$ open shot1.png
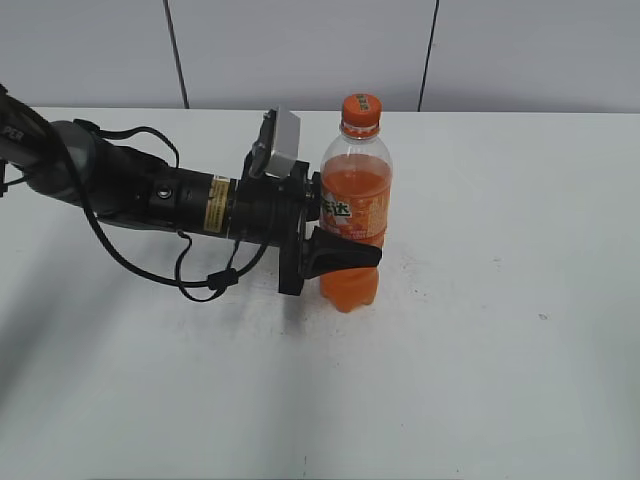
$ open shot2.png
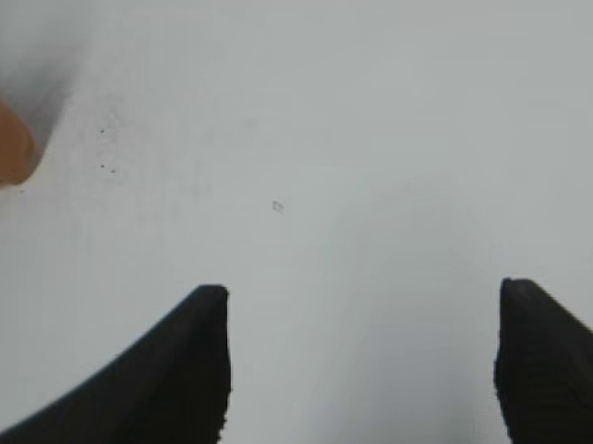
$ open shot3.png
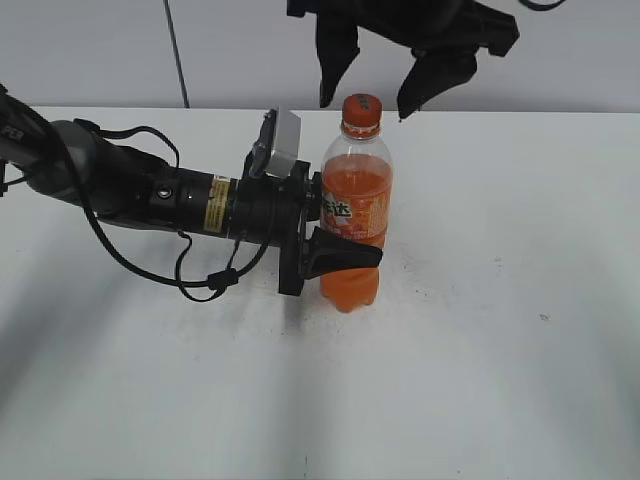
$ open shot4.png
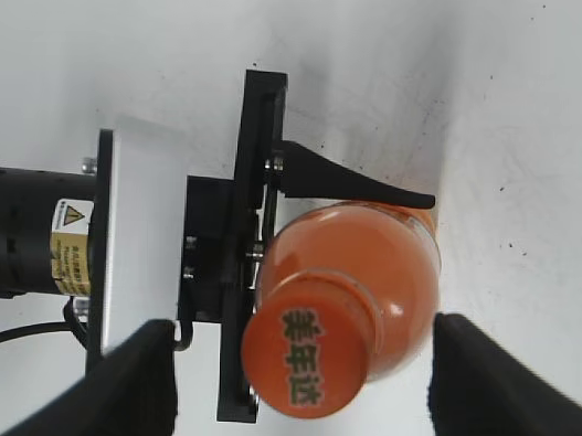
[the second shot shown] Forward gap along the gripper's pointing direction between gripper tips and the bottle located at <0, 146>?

0.289 m

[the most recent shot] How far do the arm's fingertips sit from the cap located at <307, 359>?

0.004 m

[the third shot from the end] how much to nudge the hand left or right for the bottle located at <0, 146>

0.238 m to the left

